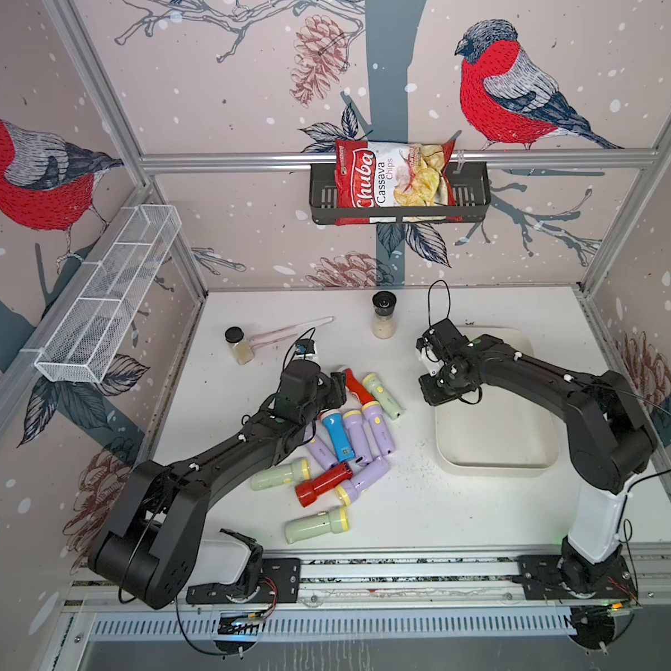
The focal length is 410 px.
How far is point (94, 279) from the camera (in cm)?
76.5
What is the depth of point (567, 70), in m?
0.842
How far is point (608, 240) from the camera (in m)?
1.135
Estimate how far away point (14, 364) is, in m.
0.626
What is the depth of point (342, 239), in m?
1.157
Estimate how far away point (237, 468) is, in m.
0.536
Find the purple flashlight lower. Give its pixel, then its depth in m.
(363, 478), 0.839 m
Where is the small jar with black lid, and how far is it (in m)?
(242, 349), 1.019 m
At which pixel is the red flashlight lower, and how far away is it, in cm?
(307, 493), 81.7 cm
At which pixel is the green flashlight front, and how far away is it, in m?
(336, 519), 0.781 m
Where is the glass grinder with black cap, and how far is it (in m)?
(384, 325), 1.084 m
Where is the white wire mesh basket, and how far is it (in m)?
(117, 274), 0.836 m
